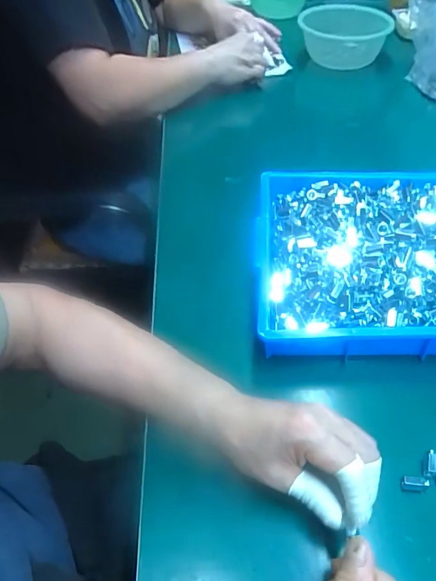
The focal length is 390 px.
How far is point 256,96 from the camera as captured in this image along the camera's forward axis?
92.4 centimetres

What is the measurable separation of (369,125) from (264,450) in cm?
87.0

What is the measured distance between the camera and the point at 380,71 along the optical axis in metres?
0.955

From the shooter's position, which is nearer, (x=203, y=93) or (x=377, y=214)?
(x=377, y=214)

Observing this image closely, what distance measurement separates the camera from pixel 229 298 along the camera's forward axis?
89.4 cm

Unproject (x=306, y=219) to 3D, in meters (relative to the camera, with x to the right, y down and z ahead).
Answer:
(0.108, -0.071, 0.491)

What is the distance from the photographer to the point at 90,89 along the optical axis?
0.749 meters

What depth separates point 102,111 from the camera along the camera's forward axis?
2.531 ft

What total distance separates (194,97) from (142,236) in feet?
0.953

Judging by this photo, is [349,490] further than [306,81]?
No

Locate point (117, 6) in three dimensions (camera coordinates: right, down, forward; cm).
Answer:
(-15.0, -43.7, 85.3)

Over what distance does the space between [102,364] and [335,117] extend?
2.652 ft

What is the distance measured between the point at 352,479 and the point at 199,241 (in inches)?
27.45

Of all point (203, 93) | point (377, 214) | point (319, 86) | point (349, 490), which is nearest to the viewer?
point (349, 490)

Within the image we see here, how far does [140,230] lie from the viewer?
0.974 m

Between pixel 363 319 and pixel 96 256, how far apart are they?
780mm

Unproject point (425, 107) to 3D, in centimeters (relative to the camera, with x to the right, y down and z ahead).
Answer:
(40.2, -32.3, 82.0)

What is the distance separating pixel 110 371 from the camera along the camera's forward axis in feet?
1.179

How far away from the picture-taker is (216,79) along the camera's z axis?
855 millimetres

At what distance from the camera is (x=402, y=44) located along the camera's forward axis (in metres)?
1.029

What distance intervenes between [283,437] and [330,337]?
0.143 m

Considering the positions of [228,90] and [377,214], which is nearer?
[377,214]

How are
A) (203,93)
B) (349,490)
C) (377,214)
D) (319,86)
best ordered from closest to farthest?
1. (349,490)
2. (377,214)
3. (203,93)
4. (319,86)
